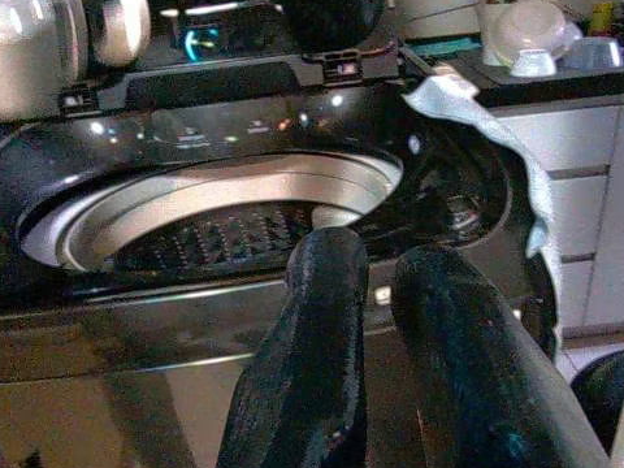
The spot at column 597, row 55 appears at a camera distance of 1.002 m.
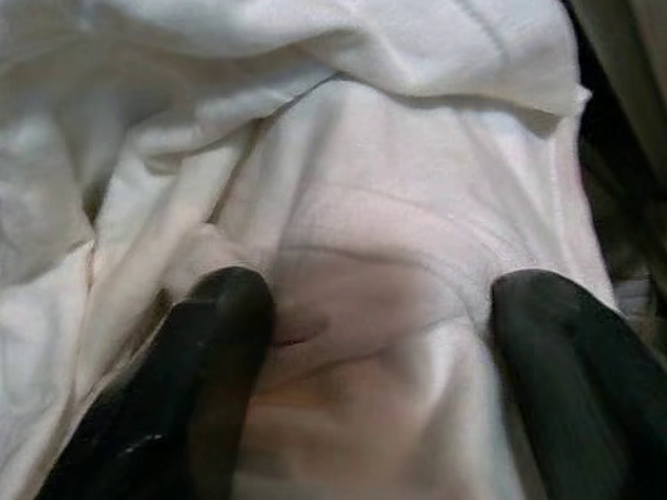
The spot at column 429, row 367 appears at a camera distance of 0.084 m.
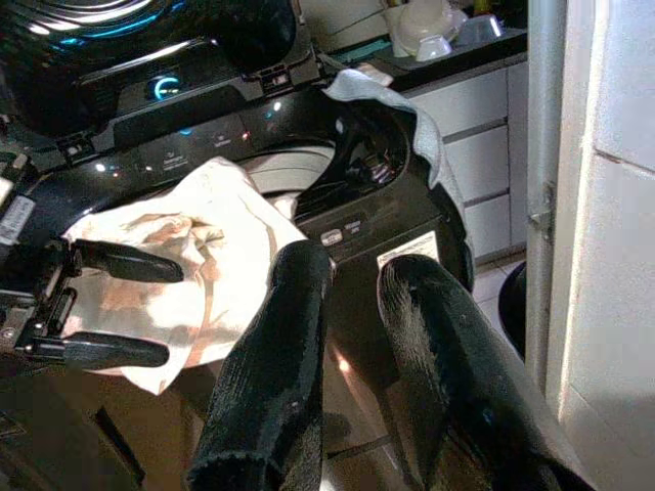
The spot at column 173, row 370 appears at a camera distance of 0.334 m.
